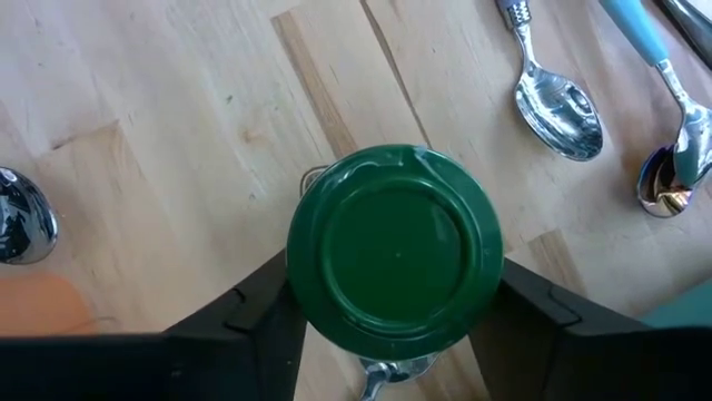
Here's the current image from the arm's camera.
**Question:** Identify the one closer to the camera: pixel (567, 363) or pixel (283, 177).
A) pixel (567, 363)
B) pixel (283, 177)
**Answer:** A

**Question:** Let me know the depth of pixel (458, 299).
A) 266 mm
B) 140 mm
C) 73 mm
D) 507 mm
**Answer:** C

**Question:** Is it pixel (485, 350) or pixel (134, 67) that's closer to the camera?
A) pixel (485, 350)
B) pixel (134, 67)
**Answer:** A

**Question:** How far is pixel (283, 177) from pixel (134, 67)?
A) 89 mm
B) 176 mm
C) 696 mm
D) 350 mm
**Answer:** A

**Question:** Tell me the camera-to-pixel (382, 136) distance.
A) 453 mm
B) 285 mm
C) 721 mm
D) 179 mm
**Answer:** D

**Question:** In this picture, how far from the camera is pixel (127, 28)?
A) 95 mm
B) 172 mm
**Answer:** B

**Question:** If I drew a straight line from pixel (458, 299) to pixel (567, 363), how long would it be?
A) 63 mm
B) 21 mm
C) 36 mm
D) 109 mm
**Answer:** B

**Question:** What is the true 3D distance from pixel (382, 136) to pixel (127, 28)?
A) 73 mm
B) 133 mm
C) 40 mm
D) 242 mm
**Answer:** B

